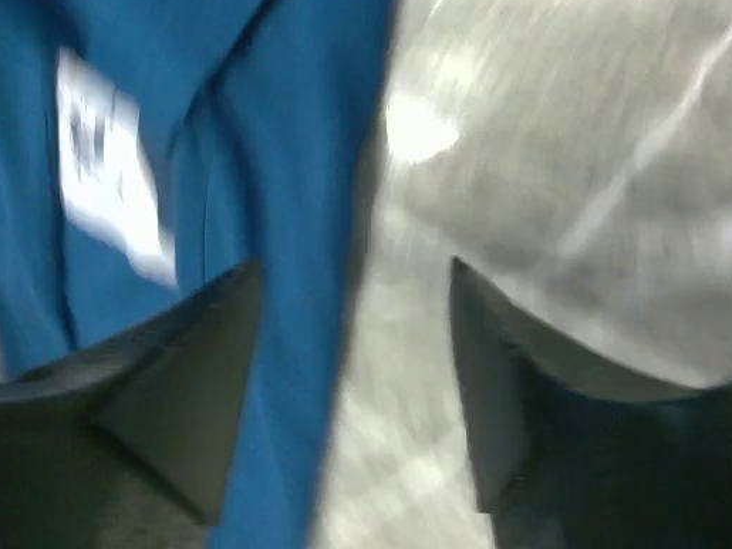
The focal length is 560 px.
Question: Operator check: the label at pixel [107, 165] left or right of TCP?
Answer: Going by the photo, left.

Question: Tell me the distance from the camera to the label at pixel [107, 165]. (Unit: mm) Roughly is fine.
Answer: 240mm, roughly.

